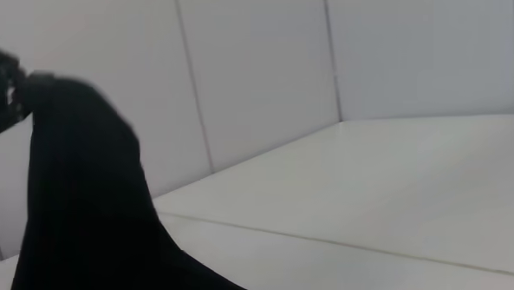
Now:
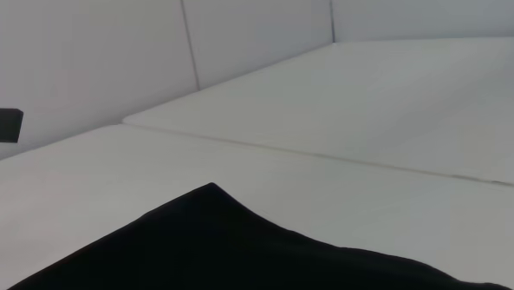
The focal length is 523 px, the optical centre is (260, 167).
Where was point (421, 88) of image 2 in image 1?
[423, 169]
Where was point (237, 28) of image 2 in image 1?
[247, 112]
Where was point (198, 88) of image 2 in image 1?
[211, 170]
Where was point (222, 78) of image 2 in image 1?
[234, 160]
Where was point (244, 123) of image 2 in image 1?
[255, 207]
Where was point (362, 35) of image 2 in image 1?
[367, 113]
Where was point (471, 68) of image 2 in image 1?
[471, 146]
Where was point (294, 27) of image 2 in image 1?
[301, 108]
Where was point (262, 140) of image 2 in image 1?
[271, 224]
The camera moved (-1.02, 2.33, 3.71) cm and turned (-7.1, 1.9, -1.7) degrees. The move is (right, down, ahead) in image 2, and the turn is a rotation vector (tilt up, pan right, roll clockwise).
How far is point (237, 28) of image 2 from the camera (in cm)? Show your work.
Same point in image 1: (247, 112)
Lens distortion: small
Corrected for the turn = (247, 112) rotated by (7.1, -1.9, 1.7) degrees = (232, 45)
Parallax in y = 45 − 28 = 17 px
Pixels from centre = 45 − 167 = -122 px
Depth = (focal length × move down − pixels from centre × move ahead) ÷ parallax = (523 × 2.33 − (-122) × 3.71) ÷ 17 = (1218.59 − (-452.62)) ÷ 17 = 1671.21 ÷ 17 = 98.3 cm
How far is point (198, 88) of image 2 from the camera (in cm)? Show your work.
Same point in image 1: (211, 170)
Lens distortion: small
Corrected for the turn = (211, 170) rotated by (7.1, -1.9, 1.7) degrees = (194, 103)
Parallax in y = 103 − 88 = 15 px
Pixels from centre = 103 − 167 = -64 px
Depth = (focal length × move down − pixels from centre × move ahead) ÷ parallax = (523 × 2.33 − (-64) × 3.71) ÷ 15 = (1218.59 − (-237.44)) ÷ 15 = 1456.03 ÷ 15 = 97.1 cm
